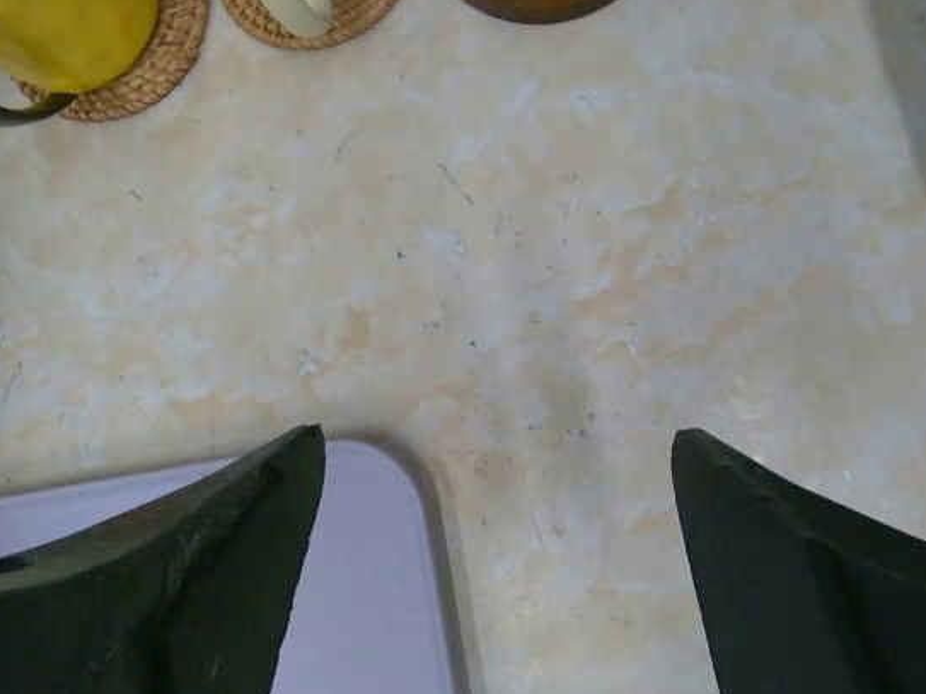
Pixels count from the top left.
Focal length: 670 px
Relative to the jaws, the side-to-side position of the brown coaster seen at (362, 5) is 2.5 inches to the left.
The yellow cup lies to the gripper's left.
